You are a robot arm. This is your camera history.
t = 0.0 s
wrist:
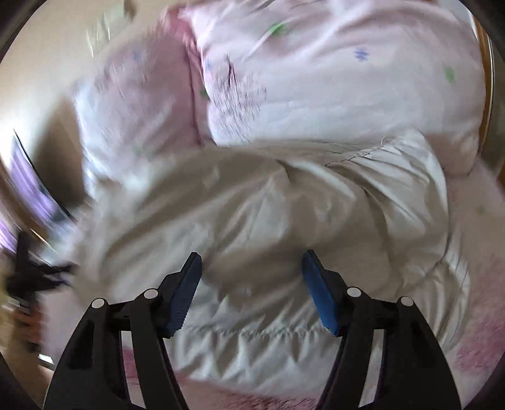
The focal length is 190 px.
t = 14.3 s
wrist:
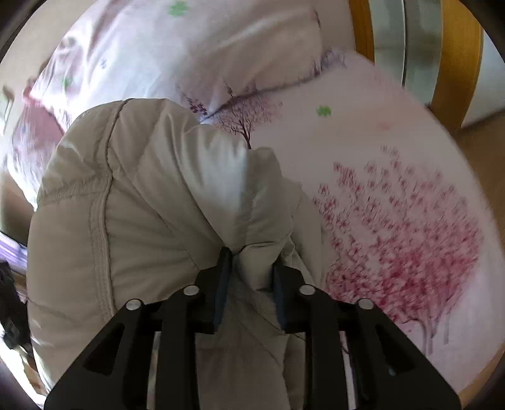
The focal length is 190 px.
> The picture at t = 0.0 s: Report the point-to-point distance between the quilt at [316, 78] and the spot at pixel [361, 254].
Approximately 9.2 inches.
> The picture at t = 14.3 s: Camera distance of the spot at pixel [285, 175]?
I'd say 8.0 inches.
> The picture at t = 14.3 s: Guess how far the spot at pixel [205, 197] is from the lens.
About 4.7 inches.
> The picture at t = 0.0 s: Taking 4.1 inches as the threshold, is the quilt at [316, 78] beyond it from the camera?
Yep
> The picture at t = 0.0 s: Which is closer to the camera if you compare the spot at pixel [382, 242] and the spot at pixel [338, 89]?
The spot at pixel [382, 242] is nearer.
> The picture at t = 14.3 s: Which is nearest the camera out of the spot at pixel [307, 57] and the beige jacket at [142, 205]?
The nearer one is the beige jacket at [142, 205].
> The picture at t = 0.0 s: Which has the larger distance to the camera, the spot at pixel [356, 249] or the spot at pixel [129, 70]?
The spot at pixel [129, 70], by depth.
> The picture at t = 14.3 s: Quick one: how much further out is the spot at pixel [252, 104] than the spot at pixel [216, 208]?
It's 6.3 inches deeper.
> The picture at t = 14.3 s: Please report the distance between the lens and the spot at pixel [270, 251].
I'd say 4.1 inches.
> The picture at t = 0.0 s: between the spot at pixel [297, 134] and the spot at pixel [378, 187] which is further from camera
That's the spot at pixel [297, 134].
